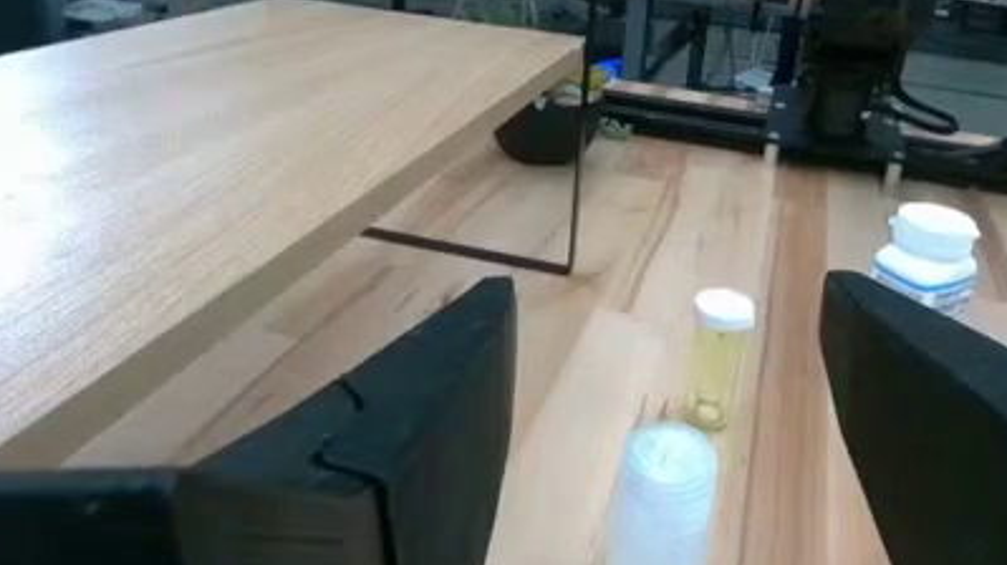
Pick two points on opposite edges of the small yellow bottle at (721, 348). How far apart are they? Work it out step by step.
Real size ≈ 6.7 cm
Opposite edges: (713, 430), (727, 290)
Size in pixels = √((727 − 713)² + (430 − 290)²) = 141 px
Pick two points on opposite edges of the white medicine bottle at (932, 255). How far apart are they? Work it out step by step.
Real size ≈ 4.6 cm
Opposite edges: (893, 240), (975, 271)
Size in pixels = √((975 − 893)² + (271 − 240)²) = 88 px
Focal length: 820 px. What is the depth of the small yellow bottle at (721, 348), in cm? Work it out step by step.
Distance = focal length × real size ÷ size in pixels = 820 × 6.7 ÷ 141 = 39.0 cm
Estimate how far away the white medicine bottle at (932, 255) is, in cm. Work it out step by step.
Distance = focal length × real size ÷ size in pixels = 820 × 4.6 ÷ 88 = 42.9 cm
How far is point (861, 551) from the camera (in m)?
0.32
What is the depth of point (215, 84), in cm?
31.4
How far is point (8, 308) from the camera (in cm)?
16.2
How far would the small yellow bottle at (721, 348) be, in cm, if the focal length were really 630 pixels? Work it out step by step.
Distance = focal length × real size ÷ size in pixels = 630 × 6.7 ÷ 141 = 29.9 cm
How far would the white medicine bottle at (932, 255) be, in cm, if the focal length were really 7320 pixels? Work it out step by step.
Distance = focal length × real size ÷ size in pixels = 7320 × 4.6 ÷ 88 = 382.6 cm
